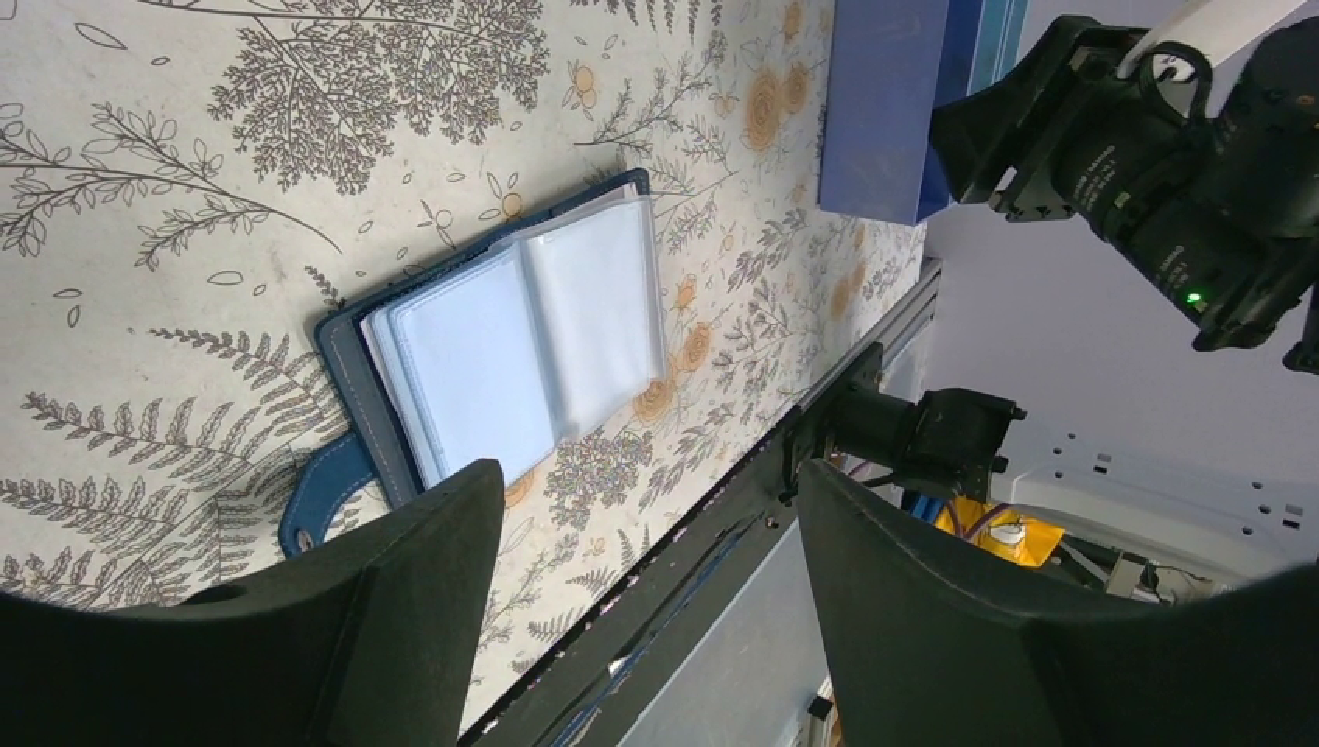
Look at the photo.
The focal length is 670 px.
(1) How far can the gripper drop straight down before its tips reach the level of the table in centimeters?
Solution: ~12.3cm
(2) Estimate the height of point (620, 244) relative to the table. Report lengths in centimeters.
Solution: ~2.1cm
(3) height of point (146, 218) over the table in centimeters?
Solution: ~0.0cm
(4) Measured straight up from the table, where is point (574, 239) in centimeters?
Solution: ~1.8cm
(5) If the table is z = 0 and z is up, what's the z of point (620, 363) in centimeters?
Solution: ~2.0cm
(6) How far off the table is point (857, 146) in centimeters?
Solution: ~2.6cm
